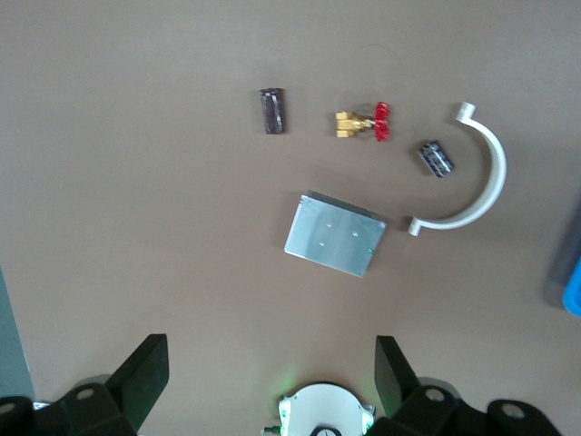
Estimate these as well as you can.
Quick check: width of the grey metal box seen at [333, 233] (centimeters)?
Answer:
13.2 cm
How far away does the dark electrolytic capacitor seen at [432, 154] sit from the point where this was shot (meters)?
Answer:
0.485 m
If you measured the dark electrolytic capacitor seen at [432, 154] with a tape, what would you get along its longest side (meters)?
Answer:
0.052 m
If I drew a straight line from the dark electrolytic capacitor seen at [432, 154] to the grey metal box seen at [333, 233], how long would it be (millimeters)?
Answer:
179 mm
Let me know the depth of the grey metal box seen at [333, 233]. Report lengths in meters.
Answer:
0.534 m
